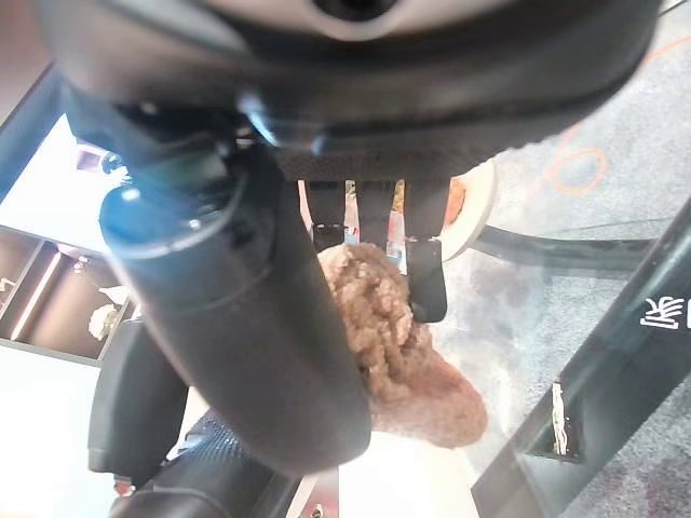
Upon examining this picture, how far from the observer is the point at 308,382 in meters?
0.07

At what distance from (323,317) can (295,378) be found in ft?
0.05

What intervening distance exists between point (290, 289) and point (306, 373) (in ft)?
0.07

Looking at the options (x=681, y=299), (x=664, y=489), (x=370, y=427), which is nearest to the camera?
(x=370, y=427)

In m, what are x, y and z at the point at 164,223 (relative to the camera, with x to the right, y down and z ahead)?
(-0.029, -0.007, 0.053)

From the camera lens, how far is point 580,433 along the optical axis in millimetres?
288

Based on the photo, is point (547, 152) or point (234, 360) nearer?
point (234, 360)

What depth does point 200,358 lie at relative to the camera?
6.4 cm

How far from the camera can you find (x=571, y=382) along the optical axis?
29.6 centimetres

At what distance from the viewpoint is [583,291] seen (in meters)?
0.64

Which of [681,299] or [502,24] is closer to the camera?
[502,24]

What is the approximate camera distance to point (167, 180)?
0.174 ft

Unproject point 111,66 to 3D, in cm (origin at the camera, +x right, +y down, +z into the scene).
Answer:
(-3.2, -2.7, 4.4)

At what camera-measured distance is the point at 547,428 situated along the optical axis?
12.18 inches

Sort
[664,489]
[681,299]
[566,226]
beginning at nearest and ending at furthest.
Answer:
1. [681,299]
2. [664,489]
3. [566,226]

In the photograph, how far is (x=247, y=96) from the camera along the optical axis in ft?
0.16

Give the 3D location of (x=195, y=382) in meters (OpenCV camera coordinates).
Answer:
(-0.031, 0.024, 0.067)

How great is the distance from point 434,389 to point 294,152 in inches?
3.34

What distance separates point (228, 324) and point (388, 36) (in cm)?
5.2

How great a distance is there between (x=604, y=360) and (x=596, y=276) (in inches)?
17.29

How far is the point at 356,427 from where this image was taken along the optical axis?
0.09 metres

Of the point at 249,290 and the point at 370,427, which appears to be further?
the point at 370,427

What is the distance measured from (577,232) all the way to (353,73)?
816mm
